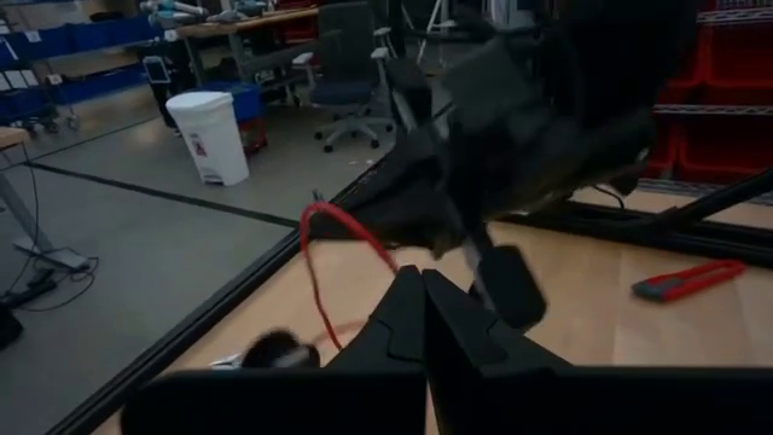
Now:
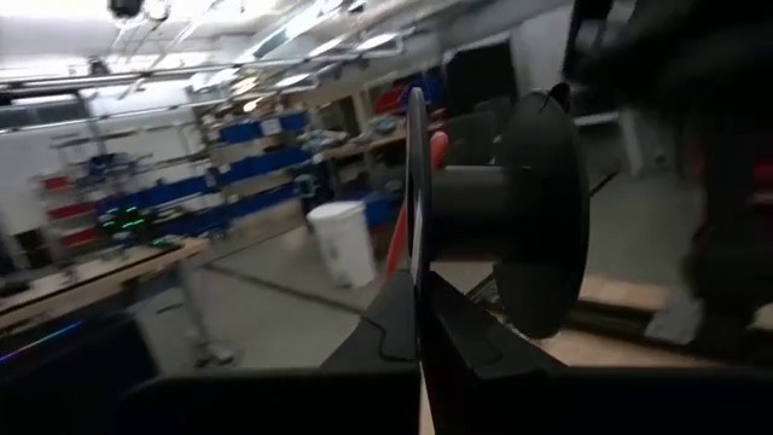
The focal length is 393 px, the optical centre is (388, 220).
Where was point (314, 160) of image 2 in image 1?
[166, 37]
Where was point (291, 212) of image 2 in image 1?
[140, 101]
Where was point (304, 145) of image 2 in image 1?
[151, 17]
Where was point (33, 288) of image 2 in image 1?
out of view
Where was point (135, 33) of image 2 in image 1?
out of view
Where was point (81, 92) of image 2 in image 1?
out of view
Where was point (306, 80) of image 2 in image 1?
out of view
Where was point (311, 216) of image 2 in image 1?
[169, 106]
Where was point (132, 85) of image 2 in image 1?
out of view
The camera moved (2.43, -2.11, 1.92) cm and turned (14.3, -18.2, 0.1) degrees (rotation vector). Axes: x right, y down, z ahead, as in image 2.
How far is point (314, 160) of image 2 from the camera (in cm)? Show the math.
Same point in image 1: (166, 37)
Lens distortion: small
Without the rotation = (166, 37) rotated by (-14.3, 18.2, -0.1) degrees = (320, 160)
Shift in x = 320 - 314 = 6 px, too small to triangulate
Depth by eye ≈ 381.9 cm
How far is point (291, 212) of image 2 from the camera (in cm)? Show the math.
Same point in image 1: (140, 101)
Lens distortion: small
Without the rotation = (140, 101) rotated by (-14.3, 18.2, -0.1) degrees = (296, 212)
Shift in x = 296 - 291 = 5 px, too small to triangulate
Depth by eye ≈ 501.7 cm
